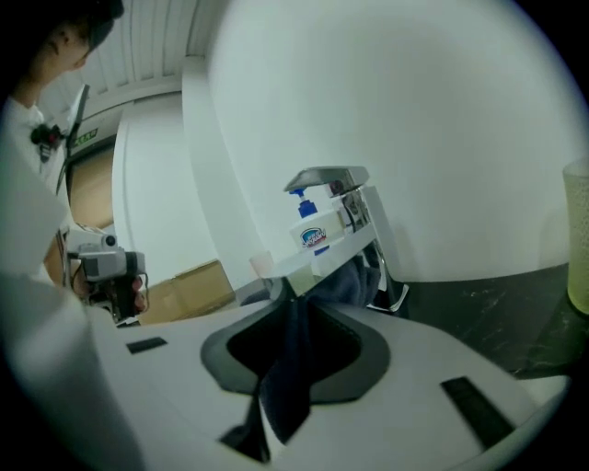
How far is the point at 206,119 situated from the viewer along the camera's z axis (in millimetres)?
604

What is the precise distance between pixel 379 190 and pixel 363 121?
105 mm

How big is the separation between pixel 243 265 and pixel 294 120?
1.844 ft

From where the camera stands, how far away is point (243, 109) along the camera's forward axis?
1.275 ft

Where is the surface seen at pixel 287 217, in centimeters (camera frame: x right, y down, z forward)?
(-2.3, -4.3, 40.6)

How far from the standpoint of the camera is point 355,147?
18.5 centimetres

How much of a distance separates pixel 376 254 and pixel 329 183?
9.6 cm

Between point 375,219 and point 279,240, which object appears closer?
point 375,219

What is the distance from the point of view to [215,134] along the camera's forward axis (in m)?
0.62

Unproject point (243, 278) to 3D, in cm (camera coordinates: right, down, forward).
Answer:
(-23.0, 20.4, 57.7)

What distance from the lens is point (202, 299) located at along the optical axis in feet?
2.32

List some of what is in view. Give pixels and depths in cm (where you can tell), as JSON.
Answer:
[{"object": "faucet", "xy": [333, 188], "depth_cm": 14.8}, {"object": "cloth", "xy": [347, 283]}]

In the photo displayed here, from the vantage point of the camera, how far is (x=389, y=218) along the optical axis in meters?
0.19

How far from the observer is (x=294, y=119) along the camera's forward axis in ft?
0.83

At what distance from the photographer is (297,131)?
260mm

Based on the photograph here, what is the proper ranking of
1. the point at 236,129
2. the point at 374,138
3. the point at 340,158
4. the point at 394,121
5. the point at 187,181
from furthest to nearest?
the point at 187,181, the point at 236,129, the point at 340,158, the point at 374,138, the point at 394,121

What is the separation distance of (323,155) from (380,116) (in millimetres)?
120
